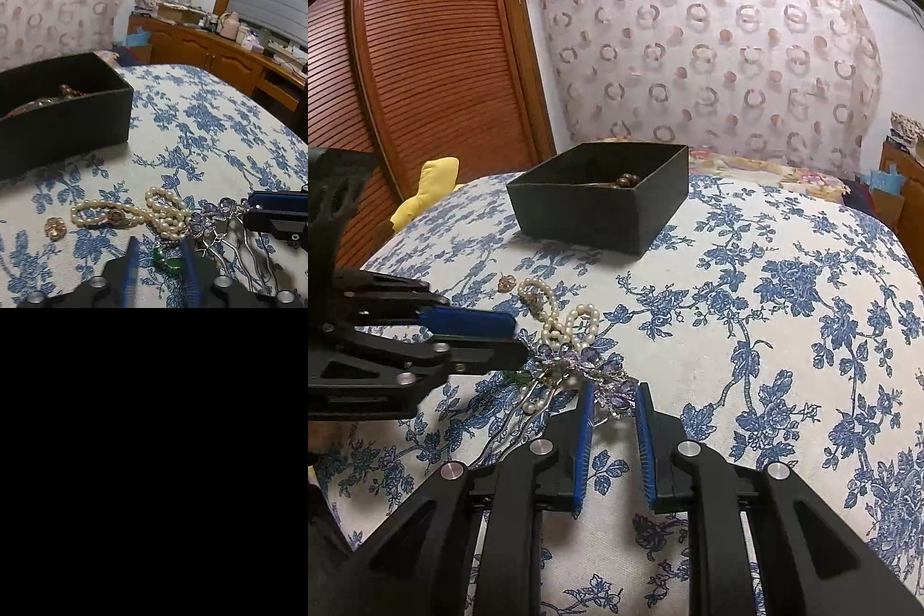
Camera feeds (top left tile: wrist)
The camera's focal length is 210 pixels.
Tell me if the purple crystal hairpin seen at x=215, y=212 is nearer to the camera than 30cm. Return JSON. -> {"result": true}
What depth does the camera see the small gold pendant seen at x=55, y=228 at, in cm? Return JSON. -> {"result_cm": 12.1}
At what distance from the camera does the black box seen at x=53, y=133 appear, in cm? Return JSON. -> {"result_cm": 14.8}
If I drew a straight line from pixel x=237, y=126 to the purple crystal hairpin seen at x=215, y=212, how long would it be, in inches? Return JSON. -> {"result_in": 6.5}
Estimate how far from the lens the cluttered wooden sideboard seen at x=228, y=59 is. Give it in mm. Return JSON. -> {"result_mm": 1238}
